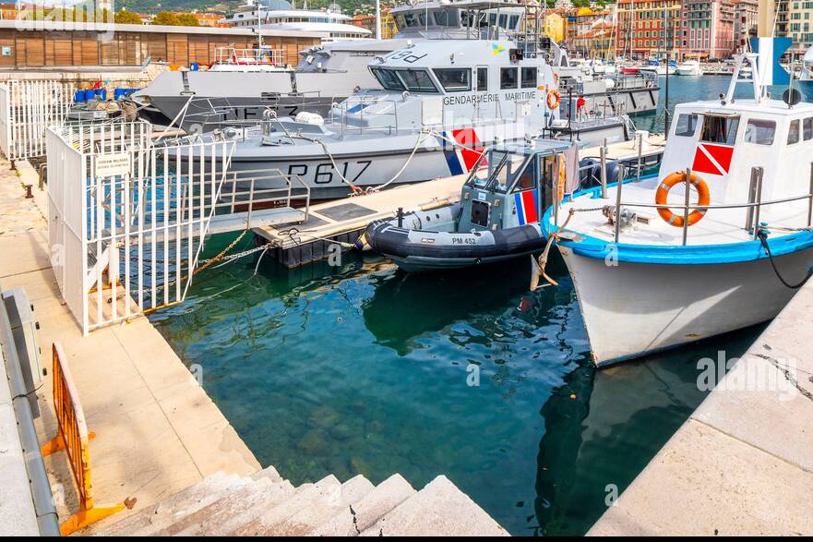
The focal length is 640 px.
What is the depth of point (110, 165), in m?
6.746
